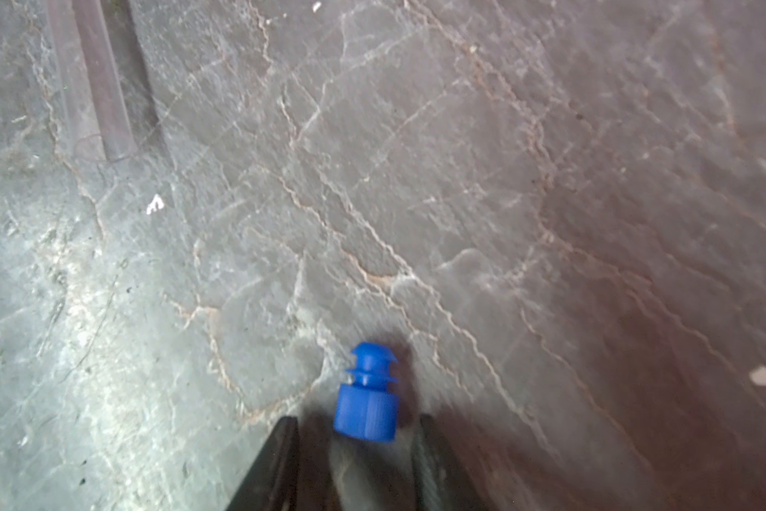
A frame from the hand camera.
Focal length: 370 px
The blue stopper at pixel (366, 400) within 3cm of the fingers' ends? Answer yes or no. yes
